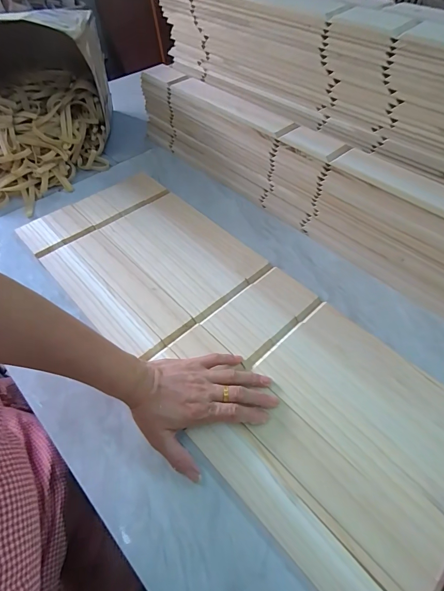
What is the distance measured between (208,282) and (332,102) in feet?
1.13

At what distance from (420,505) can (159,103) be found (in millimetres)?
810

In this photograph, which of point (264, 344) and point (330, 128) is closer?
point (264, 344)

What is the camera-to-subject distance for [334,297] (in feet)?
1.83

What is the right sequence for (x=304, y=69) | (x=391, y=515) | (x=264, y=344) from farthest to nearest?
(x=304, y=69) → (x=264, y=344) → (x=391, y=515)

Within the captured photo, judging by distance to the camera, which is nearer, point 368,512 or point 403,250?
point 368,512

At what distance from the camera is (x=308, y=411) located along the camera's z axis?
43.5 cm

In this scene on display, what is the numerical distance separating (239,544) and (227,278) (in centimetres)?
34.3

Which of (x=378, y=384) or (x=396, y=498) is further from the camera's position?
(x=378, y=384)

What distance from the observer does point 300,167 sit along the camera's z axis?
0.56m

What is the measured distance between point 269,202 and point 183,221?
17.1 cm

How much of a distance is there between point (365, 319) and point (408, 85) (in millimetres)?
324

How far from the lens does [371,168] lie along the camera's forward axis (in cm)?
50.5

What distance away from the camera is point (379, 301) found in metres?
0.54

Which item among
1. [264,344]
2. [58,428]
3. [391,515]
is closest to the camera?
[391,515]

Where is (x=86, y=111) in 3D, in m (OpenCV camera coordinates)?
(-0.307, -0.414, 0.747)

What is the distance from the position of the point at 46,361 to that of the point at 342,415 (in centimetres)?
35.0

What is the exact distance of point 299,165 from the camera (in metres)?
0.56

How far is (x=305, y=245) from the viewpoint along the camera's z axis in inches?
24.69

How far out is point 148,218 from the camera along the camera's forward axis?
2.113ft

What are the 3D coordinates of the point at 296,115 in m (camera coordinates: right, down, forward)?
(0.129, -0.318, 0.600)

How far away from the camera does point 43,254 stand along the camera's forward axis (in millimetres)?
573

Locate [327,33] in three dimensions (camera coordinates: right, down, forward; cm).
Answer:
(14.6, -36.7, 47.7)
